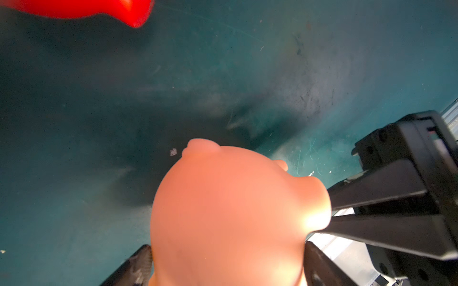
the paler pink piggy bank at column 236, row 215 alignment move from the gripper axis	0.4 cm to the right, 2.8 cm up.
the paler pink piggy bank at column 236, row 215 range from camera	7.5 cm.
